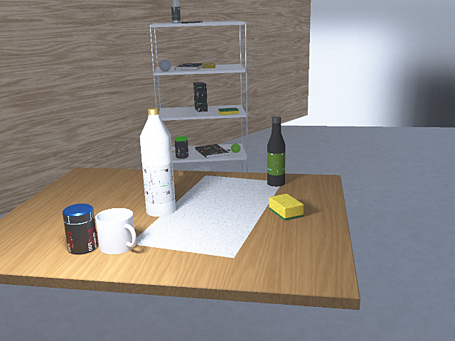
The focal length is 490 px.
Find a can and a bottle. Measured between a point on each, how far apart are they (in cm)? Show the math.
Can: pixel (79, 228), depth ≈ 118.9 cm
Bottle: pixel (157, 166), depth ≈ 137.3 cm
Gap across the image ≈ 22.3 cm
Depth gap = 137.3 − 118.9 = 18.4 cm
Distance = √(gap across the image² + depth gap²) = √(22.3² + 18.4²) = 28.9 cm
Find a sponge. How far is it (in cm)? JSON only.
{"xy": [286, 207], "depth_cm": 136.6}
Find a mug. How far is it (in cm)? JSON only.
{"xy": [116, 231], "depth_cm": 119.0}
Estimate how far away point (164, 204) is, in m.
1.414
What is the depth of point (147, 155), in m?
1.368
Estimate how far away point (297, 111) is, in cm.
629.0
